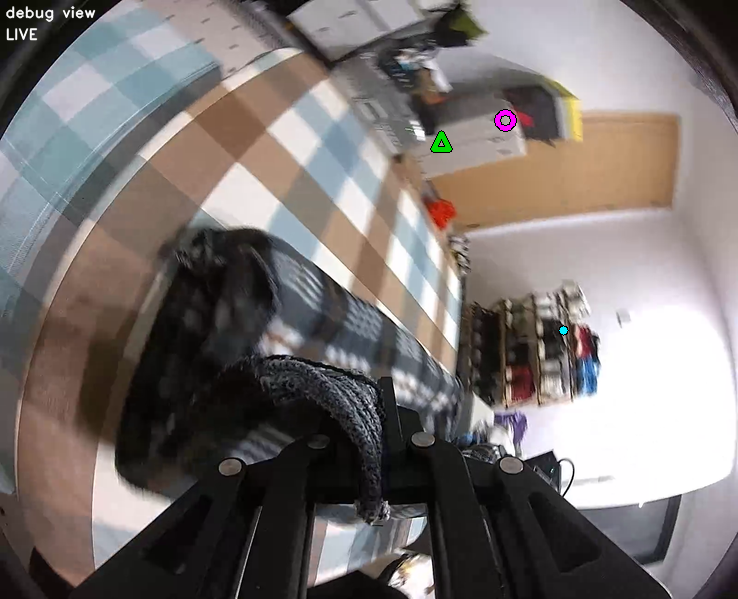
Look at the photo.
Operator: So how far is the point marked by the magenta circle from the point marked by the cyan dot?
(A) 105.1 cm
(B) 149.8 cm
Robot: A
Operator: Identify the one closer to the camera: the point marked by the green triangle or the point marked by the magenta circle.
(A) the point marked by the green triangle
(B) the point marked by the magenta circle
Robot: B
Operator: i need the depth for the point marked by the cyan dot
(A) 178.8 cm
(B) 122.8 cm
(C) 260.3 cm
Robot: B
